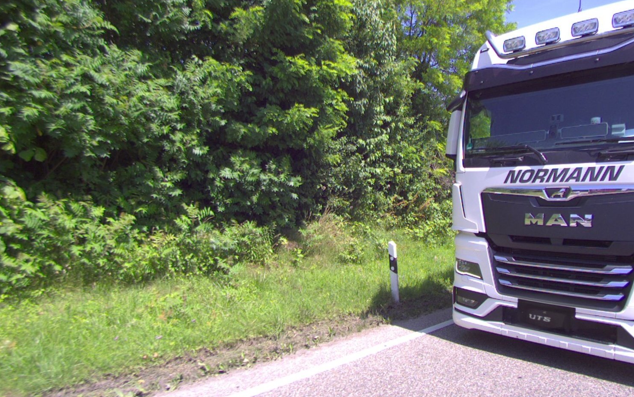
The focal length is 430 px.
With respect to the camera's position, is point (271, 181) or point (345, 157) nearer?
point (271, 181)

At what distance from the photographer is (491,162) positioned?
480cm

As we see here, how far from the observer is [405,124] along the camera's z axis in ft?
42.2

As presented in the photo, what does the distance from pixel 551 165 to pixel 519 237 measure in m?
0.78

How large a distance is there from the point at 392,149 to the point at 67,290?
849 centimetres

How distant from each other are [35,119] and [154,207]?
2.29 metres

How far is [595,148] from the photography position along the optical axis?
4.06 m

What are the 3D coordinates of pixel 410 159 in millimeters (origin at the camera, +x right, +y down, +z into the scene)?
(2744, -1108, 12422)

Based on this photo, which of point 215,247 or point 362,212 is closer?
point 215,247

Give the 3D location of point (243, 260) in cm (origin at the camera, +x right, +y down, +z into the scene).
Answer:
(-139, 113, 805)

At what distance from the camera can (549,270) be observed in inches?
170

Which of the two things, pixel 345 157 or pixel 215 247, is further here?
pixel 345 157

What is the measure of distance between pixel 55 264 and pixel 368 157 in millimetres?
6997

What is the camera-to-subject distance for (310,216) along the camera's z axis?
10298 millimetres

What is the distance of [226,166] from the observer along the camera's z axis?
27.4 feet

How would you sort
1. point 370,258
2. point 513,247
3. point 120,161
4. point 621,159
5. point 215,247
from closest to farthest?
point 621,159 → point 513,247 → point 215,247 → point 120,161 → point 370,258

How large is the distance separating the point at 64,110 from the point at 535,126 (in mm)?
6292

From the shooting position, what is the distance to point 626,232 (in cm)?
381

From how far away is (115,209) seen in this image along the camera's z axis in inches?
268

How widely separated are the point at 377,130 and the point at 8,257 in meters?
8.79

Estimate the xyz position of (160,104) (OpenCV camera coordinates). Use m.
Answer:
(-2.45, -1.41, 6.79)

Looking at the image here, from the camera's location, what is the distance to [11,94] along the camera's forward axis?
5.73 meters

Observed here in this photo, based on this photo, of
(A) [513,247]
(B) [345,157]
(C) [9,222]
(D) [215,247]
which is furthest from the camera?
(B) [345,157]
